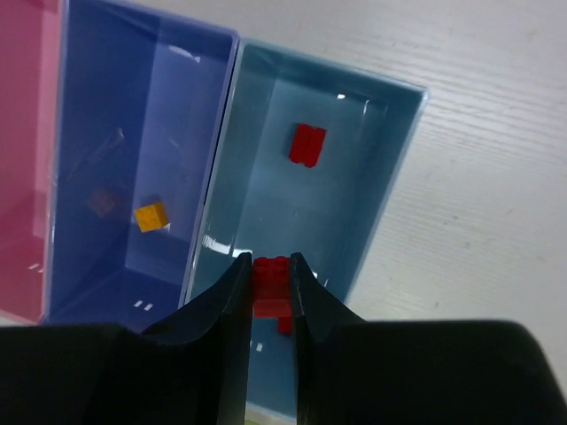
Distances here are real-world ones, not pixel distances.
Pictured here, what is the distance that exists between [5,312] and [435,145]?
0.253 meters

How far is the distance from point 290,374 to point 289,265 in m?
0.092

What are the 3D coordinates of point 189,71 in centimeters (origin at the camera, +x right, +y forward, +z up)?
(-5.7, 20.6, 8.5)

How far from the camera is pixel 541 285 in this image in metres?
0.212

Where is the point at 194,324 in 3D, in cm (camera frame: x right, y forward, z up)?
(-2.0, 7.7, -2.4)

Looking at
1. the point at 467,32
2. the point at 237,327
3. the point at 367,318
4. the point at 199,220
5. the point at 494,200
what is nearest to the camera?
the point at 237,327

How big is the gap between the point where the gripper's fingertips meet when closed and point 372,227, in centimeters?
4.4

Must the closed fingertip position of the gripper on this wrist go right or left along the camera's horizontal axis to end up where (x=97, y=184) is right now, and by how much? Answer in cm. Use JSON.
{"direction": "left", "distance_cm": 9.9}

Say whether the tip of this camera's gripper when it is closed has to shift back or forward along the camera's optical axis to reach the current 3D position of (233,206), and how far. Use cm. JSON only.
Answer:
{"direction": "forward", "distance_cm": 4.9}

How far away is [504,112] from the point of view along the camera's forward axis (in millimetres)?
189

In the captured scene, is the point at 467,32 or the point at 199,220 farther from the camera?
the point at 467,32

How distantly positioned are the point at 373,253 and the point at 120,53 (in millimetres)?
182

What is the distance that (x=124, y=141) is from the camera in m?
0.204

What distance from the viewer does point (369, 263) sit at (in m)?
0.224

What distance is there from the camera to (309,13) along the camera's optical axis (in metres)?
0.191

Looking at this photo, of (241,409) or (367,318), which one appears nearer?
(241,409)

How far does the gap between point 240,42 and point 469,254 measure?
0.583 ft

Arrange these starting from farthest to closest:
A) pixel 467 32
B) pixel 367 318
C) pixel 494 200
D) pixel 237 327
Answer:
1. pixel 367 318
2. pixel 494 200
3. pixel 467 32
4. pixel 237 327

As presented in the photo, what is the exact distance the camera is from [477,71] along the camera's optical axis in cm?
18.6

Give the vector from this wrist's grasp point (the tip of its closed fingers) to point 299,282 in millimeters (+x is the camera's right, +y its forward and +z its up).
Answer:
(9, -43, -1)

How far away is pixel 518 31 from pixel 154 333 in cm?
21.7

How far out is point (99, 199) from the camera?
0.654 feet

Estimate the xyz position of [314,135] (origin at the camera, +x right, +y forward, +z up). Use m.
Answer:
(0.016, 0.189, 0.043)

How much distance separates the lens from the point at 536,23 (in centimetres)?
17.6

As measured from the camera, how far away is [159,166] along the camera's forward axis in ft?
0.740

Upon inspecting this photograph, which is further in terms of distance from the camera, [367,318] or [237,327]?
[367,318]

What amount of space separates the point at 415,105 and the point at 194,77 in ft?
0.435
